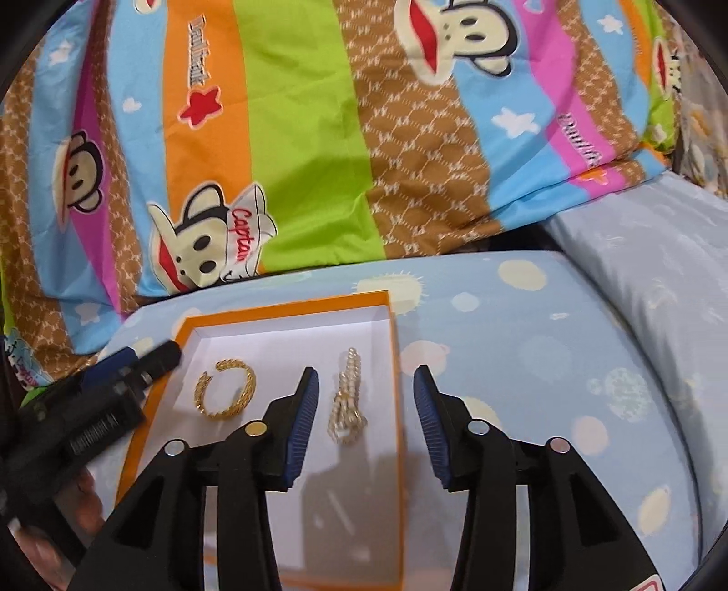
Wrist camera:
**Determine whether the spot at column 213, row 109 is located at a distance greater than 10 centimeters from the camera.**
Yes.

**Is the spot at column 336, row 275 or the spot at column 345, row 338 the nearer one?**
The spot at column 345, row 338.

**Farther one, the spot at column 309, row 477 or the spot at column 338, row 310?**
The spot at column 338, row 310.

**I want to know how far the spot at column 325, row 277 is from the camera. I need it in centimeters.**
31 centimeters.

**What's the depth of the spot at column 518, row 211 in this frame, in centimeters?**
28 centimeters.

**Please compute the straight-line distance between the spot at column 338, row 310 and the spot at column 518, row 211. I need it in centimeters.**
23 centimeters.

